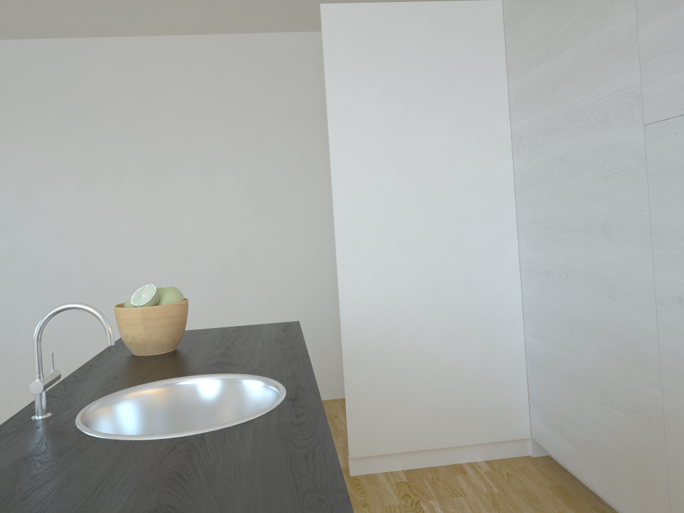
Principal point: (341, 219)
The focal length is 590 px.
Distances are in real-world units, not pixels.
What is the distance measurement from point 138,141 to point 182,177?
0.39 metres

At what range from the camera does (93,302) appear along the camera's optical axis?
4143 millimetres

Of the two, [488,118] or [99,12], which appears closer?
[488,118]

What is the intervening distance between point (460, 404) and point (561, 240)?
103cm

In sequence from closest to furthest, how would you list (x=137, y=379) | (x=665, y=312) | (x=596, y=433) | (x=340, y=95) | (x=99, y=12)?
(x=137, y=379) < (x=665, y=312) < (x=596, y=433) < (x=340, y=95) < (x=99, y=12)

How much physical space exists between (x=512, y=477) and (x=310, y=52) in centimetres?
308

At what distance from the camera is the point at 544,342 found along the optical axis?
2872 millimetres

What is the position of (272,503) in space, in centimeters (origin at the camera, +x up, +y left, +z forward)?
(-35, 8, 72)

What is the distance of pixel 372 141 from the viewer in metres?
3.01

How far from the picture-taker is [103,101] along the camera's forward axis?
13.7ft

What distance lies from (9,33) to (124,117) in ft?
2.95

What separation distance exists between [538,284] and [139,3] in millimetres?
2834

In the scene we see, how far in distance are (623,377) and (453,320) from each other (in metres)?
0.96

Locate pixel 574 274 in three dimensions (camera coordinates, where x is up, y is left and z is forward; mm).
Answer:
(-236, -998, 2534)

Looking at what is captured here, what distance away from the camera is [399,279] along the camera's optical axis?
302 centimetres

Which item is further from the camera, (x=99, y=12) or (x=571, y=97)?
(x=99, y=12)

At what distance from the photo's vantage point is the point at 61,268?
13.5 ft

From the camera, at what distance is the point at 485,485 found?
110 inches

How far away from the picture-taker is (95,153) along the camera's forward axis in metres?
4.16

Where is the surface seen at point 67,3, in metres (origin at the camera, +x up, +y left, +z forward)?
(1.29, 1.64, 3.53)

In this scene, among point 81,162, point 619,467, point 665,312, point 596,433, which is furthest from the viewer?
point 81,162

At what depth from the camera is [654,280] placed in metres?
2.00
